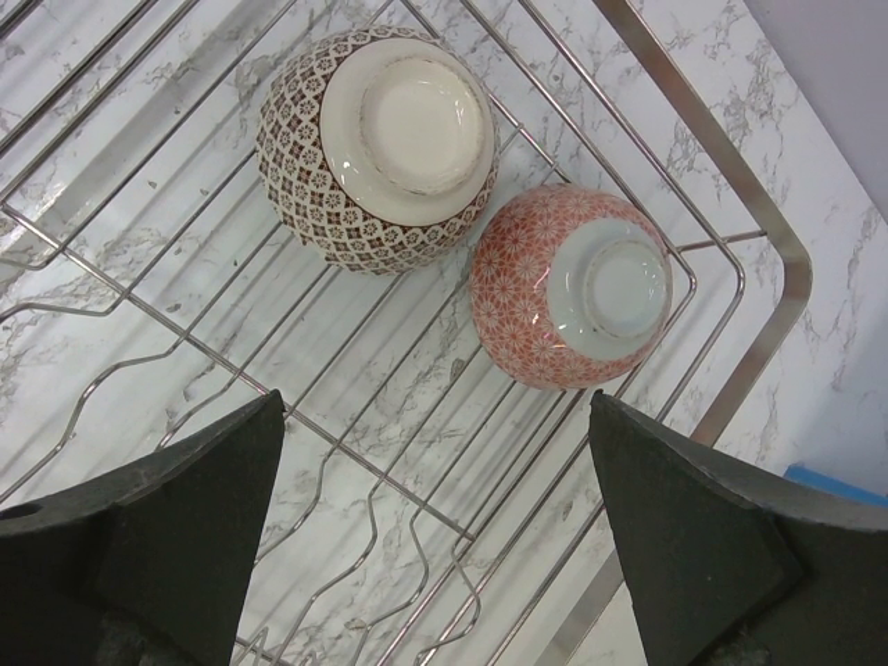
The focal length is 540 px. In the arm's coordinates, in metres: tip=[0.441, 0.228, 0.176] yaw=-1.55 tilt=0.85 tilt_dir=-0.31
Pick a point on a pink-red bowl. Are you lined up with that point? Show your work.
Pink-red bowl: at (572, 285)
Where the gripper would land if lowered vertically: (336, 354)
Offset right in the picture ≈ 0.098 m
Offset up in the picture ≈ 0.036 m
Picture right, in the arm's axes = (cos(yaw), sin(yaw)) = (cos(-1.55), sin(-1.55)) = (0.021, -1.000)
Picture up, in the arm's axes = (-sin(yaw), cos(yaw)) = (1.000, 0.021)
Move = offset right * picture right + offset up * picture up = 0.098 * (0.021, -1.000) + 0.036 * (1.000, 0.021) = (0.038, -0.097) m
Goal = tip + move = (0.441, 0.228) + (0.038, -0.097) = (0.479, 0.131) m
Length of the move = sqrt(0.038^2 + (-0.097)^2) = 0.104 m
Lined up (within 0.02 m)? 0.104 >= 0.02, so no
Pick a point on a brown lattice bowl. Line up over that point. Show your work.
Brown lattice bowl: at (375, 144)
Where the gripper would land if lowered vertically: (336, 354)
Offset right in the picture ≈ 0.001 m
Offset up in the picture ≈ 0.088 m
Picture right, in the arm's axes = (cos(yaw), sin(yaw)) = (cos(-1.55), sin(-1.55)) = (0.021, -1.000)
Picture up, in the arm's axes = (-sin(yaw), cos(yaw)) = (1.000, 0.021)
Move = offset right * picture right + offset up * picture up = 0.001 * (0.021, -1.000) + 0.088 * (1.000, 0.021) = (0.088, 0.001) m
Goal = tip + move = (0.441, 0.228) + (0.088, 0.001) = (0.529, 0.229) m
Length of the move = sqrt(0.088^2 + 0.001^2) = 0.088 m
Lined up already (within 0.02 m)? 0.088 >= 0.02, so no
